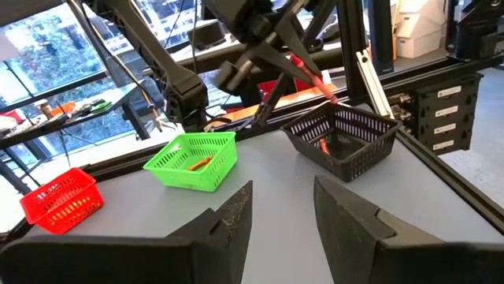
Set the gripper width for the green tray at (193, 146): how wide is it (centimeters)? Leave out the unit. 16.7
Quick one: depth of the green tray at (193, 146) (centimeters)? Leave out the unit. 53.8
